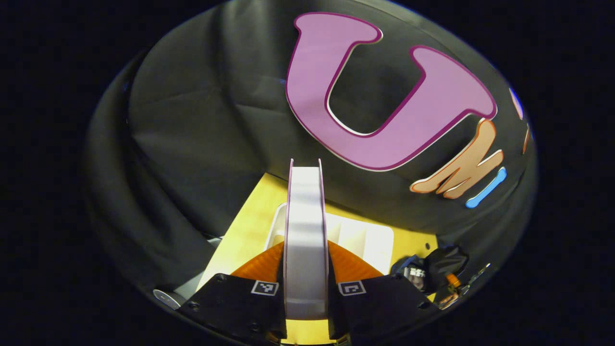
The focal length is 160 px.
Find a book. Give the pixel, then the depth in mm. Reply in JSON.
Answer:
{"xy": [304, 230], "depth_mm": 113}

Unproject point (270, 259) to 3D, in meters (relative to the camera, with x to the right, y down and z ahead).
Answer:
(-0.027, 0.068, 0.095)

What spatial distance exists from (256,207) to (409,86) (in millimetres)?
538

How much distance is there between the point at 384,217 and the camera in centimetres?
47.4

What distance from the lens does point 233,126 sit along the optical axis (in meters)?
0.29

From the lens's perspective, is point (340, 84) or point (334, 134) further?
point (334, 134)

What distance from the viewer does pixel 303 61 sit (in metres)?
0.17

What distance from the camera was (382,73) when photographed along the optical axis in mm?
159

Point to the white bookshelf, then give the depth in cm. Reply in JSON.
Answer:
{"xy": [365, 238], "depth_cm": 37.7}

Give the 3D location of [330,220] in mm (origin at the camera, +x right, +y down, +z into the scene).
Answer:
(61, 131, 391)

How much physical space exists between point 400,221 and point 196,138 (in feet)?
2.35

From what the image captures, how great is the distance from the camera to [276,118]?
0.28 m

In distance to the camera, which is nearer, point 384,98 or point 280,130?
point 384,98

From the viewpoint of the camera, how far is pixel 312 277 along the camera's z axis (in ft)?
0.28

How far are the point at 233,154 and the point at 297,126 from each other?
19.5cm

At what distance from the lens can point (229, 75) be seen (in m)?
0.20

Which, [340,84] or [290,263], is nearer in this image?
[290,263]

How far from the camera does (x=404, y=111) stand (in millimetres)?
177

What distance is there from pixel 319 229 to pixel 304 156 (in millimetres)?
248

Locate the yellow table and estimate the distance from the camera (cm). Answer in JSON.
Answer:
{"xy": [250, 226], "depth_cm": 44.7}
